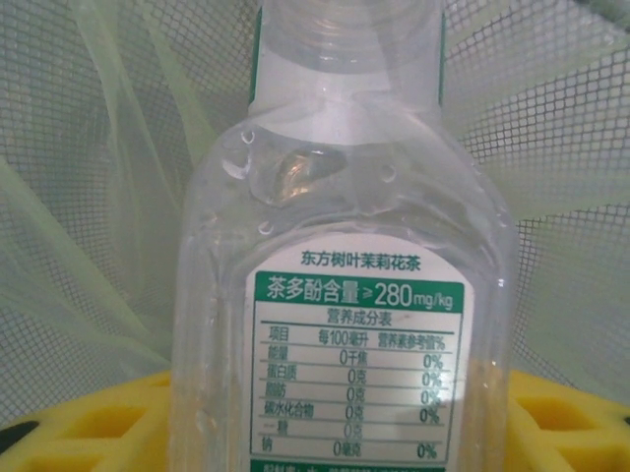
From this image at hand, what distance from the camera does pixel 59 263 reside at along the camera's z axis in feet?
0.551

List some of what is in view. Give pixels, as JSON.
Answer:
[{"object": "clear bottle", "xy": [340, 296]}]

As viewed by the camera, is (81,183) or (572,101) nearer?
(572,101)

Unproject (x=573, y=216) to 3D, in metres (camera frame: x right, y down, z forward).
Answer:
(0.092, -0.007, 0.139)

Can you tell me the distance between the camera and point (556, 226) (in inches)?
5.77

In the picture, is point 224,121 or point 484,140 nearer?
point 484,140

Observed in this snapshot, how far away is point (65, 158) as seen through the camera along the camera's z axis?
0.505ft

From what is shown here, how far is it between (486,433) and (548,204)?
11.0cm

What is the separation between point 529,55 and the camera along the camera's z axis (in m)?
0.128

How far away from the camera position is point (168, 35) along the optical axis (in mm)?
151

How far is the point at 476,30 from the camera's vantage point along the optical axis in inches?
5.28

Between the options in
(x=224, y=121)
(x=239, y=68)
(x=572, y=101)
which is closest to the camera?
(x=572, y=101)

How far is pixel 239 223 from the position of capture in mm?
62

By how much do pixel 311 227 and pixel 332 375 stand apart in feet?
0.072

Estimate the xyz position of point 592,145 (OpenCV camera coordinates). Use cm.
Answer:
(8.8, -3.0, 12.4)

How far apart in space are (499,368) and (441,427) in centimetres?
1.4

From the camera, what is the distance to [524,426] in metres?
0.060

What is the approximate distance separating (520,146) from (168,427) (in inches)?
5.67
